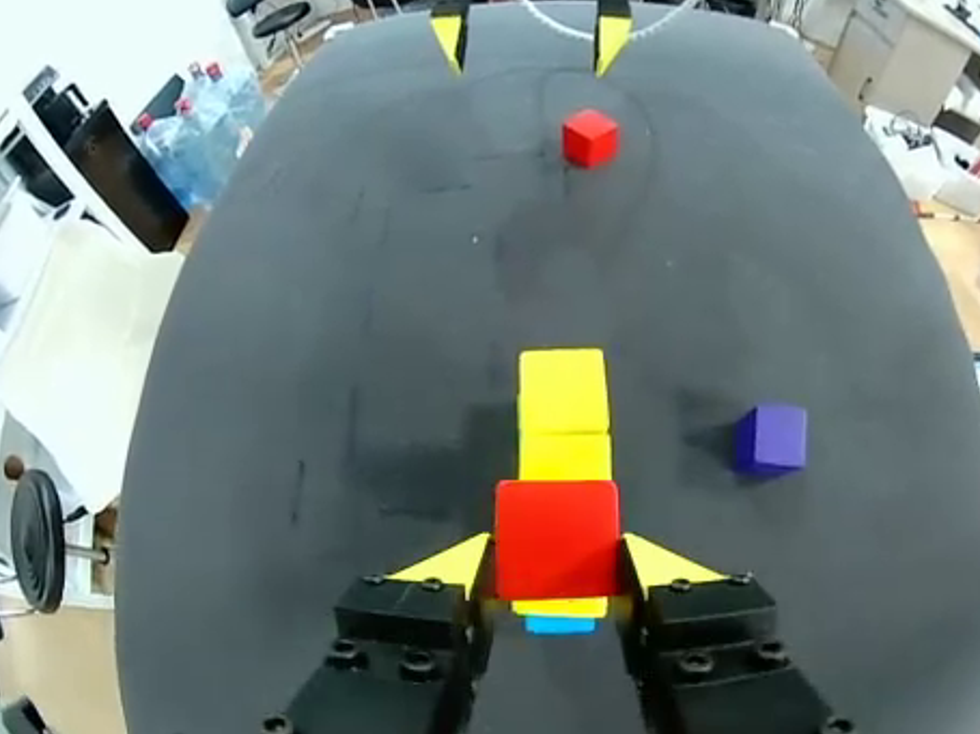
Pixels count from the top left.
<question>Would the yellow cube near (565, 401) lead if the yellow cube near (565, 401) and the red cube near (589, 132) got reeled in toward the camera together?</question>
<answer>yes</answer>
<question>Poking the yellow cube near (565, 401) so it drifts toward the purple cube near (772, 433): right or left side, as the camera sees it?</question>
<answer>left</answer>
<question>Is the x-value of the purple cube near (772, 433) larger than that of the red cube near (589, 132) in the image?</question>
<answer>yes</answer>
